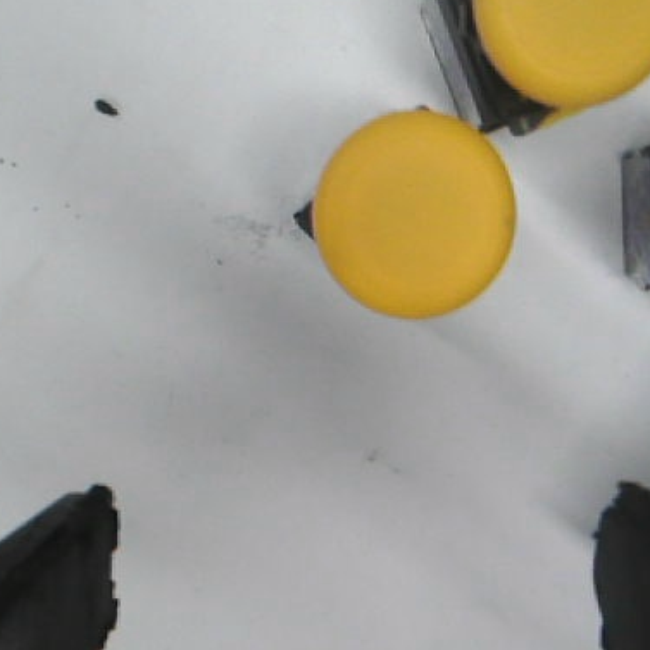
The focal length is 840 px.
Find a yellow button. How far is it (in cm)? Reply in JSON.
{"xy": [416, 211], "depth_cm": 15.6}
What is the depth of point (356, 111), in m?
0.225
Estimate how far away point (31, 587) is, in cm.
9.0
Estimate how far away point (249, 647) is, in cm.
25.3
